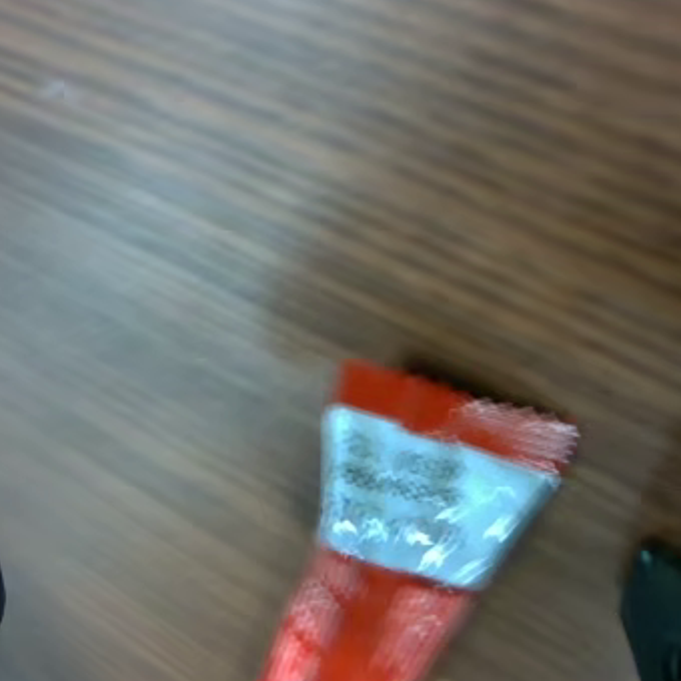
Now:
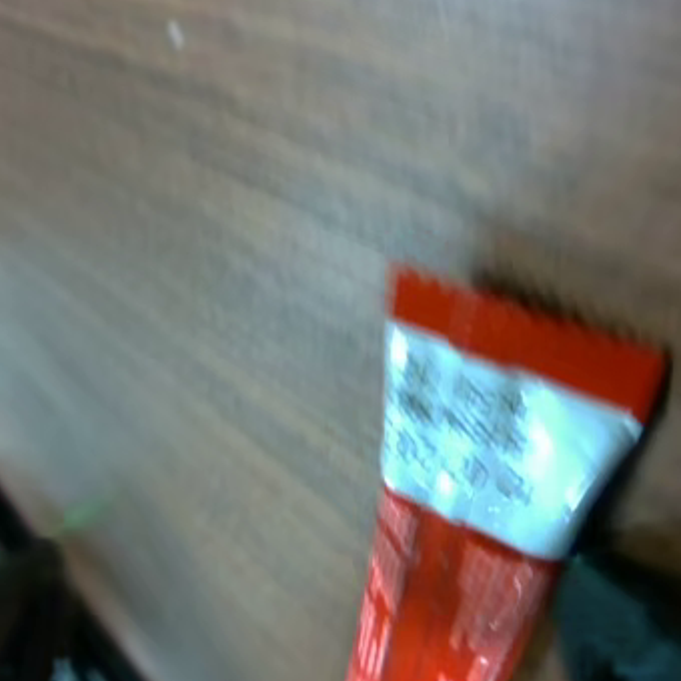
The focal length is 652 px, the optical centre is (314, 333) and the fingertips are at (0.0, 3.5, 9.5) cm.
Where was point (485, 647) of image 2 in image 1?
[406, 664]
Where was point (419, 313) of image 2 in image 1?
[366, 400]
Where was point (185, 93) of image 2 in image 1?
[69, 150]
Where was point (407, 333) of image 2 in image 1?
[353, 416]
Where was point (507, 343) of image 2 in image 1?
[447, 422]
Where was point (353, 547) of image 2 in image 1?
[257, 582]
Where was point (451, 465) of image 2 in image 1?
[394, 523]
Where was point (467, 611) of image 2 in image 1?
[392, 638]
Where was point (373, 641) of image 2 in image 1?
[294, 671]
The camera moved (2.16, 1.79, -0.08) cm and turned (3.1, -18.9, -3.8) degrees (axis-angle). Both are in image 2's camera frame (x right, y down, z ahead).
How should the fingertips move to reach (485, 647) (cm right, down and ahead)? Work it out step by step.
Same point in image 1: (406, 664)
Lens distortion: small
With the camera's turn undone = (406, 664) rotated by (-3.1, 18.9, 3.8) degrees = (624, 762)
Parallax in x = 624 - 485 = 139 px
Pixels from centre = 624 - 314 = 310 px
Depth = (focal length * move right - pixels from centre * move ahead) / parallax = (652 * 2.16 - 310 * (-0.08)) / 139 = (1408.32 - (-24.8)) / 139 = 1433.12 / 139 = 10.3 cm
Right of the camera = (x - centre x) * depth / focal length = (485 - 314) * 10.3 / 652 = 2.7 cm
Down from the camera = (y - centre y) * depth / focal length = (647 - 333) * 10.3 / 652 = 5.0 cm
Offset = (right, down, depth) - fingertips = (2.7, 5.0, 10.3) - (0.0, 3.5, 9.5) = (2.7, 1.5, 0.8) cm
Is that point where the fingertips would close? maybe
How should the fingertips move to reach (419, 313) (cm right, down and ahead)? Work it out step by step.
Same point in image 1: (366, 400)
Lens distortion: small
With the camera's turn undone = (366, 400) rotated by (-3.1, 18.9, 3.8) degrees = (592, 455)
Parallax in x = 592 - 419 = 173 px
Pixels from centre = 592 - 314 = 278 px
Depth = (focal length * move right - pixels from centre * move ahead) / parallax = (652 * 2.16 - 278 * (-0.08)) / 173 = (1408.32 - (-22.24)) / 173 = 1430.56 / 173 = 8.3 cm
Right of the camera = (x - centre x) * depth / focal length = (419 - 314) * 8.3 / 652 = 1.3 cm
Down from the camera = (y - centre y) * depth / focal length = (313 - 333) * 8.3 / 652 = -0.3 cm
Offset = (right, down, depth) - fingertips = (1.3, -0.3, 8.3) - (0.0, 3.5, 9.5) = (1.3, -3.8, -1.2) cm
Is that point where the fingertips would close? no
